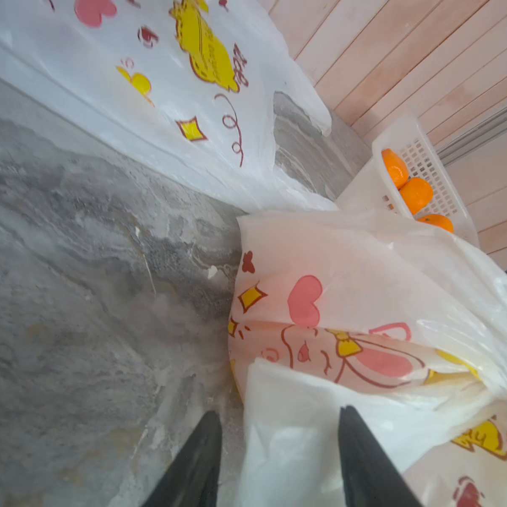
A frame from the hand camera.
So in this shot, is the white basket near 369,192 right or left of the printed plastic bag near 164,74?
Right
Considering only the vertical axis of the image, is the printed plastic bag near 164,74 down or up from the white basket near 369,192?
Up
